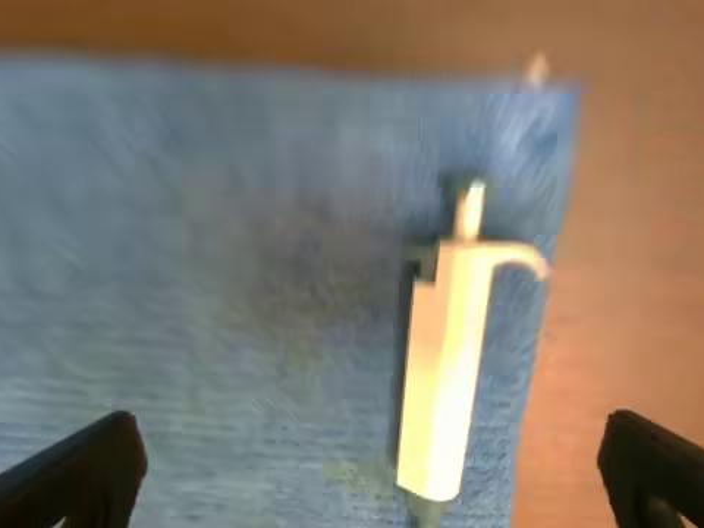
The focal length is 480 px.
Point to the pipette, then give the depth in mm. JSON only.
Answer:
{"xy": [446, 360], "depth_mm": 203}

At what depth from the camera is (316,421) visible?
223 mm

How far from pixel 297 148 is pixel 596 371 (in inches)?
6.58

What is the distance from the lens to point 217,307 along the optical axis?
213 millimetres

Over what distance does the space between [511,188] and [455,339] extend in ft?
0.22

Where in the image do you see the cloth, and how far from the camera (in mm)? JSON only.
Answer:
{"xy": [194, 294], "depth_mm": 212}

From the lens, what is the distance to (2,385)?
22.7 cm

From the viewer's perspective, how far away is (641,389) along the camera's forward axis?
8.55 inches

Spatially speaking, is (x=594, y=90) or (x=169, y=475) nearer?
(x=594, y=90)

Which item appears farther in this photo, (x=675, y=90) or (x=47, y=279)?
(x=47, y=279)

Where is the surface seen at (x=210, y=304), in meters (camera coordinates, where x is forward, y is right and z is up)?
(0.212, -0.063, -0.018)

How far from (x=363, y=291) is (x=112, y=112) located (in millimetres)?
127

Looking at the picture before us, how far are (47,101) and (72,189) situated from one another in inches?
1.42

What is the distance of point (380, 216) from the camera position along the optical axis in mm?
201

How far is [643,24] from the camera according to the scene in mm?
183

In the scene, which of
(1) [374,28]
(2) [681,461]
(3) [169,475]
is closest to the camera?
(2) [681,461]

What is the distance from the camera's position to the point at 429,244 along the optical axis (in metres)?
0.20

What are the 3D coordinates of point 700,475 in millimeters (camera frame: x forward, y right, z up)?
(67, 50, -30)

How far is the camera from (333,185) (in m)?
0.20
